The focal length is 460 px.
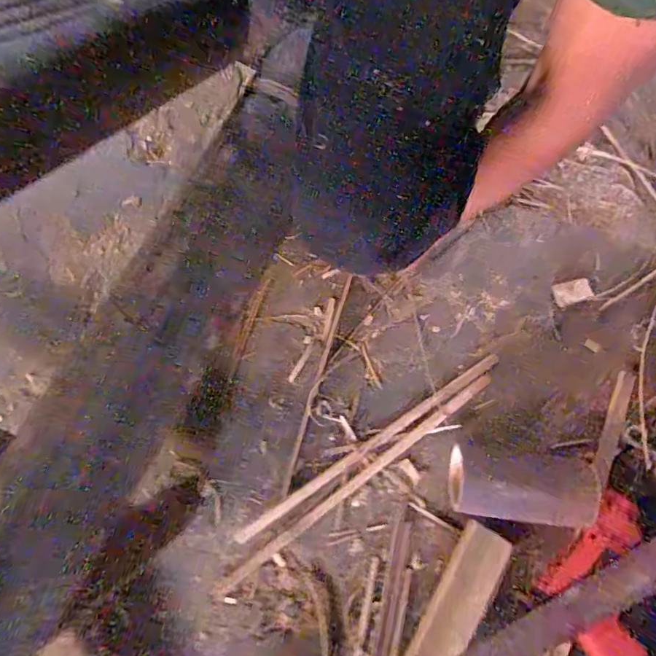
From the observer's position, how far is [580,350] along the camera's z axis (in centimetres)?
63.5

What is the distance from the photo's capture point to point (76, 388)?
25.39 inches

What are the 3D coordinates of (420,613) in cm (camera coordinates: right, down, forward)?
(11.3, 34.4, 57.8)

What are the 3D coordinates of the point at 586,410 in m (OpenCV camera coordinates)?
(0.342, 0.108, 0.611)

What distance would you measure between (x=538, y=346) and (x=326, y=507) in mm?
364

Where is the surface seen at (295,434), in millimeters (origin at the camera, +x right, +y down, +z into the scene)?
(-42, 140, 623)

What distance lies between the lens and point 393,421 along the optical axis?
2.061 feet

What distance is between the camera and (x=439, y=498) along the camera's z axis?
59.9 centimetres

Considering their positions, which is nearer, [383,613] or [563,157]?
[383,613]

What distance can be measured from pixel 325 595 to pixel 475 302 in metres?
0.43

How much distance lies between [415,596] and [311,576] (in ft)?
0.43

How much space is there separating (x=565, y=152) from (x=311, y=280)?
16.98 inches

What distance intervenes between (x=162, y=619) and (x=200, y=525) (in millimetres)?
111

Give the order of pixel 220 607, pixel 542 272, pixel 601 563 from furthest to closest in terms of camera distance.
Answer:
pixel 542 272 → pixel 220 607 → pixel 601 563

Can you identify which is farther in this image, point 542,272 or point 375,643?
point 542,272

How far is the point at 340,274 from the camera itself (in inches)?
25.92

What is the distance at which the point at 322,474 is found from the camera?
2.028 feet

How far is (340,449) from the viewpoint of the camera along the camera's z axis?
622 millimetres

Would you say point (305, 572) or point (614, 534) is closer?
point (614, 534)

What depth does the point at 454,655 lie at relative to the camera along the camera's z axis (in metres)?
0.56

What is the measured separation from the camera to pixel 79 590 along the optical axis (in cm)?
58.1

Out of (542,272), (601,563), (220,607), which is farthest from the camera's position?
(542,272)

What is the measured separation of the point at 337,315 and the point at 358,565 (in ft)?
1.05
